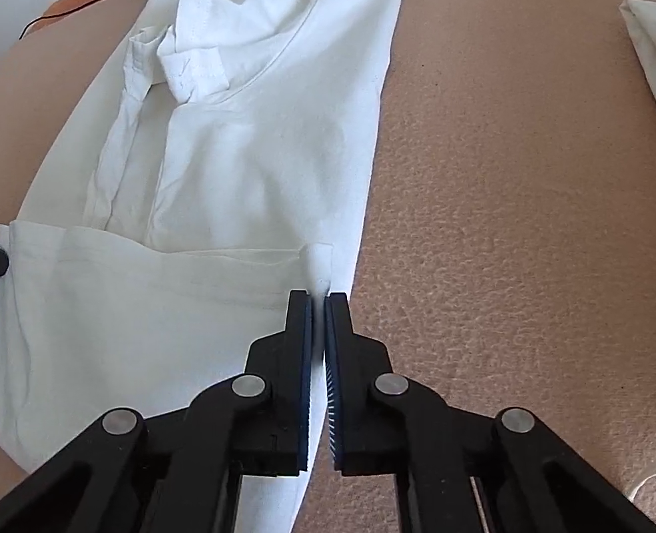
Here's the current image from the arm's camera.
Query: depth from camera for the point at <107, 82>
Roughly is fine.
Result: Around 240 millimeters
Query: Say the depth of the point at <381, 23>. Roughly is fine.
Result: Around 191 millimeters
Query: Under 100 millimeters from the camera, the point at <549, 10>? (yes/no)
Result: No
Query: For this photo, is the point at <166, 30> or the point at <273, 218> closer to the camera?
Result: The point at <273, 218>
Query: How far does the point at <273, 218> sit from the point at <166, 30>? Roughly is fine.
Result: Around 128 millimeters
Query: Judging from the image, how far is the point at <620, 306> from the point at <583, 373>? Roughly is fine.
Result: Around 28 millimeters
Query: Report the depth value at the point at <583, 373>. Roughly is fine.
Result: Around 118 millimeters
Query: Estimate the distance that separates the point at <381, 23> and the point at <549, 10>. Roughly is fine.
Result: Around 104 millimeters
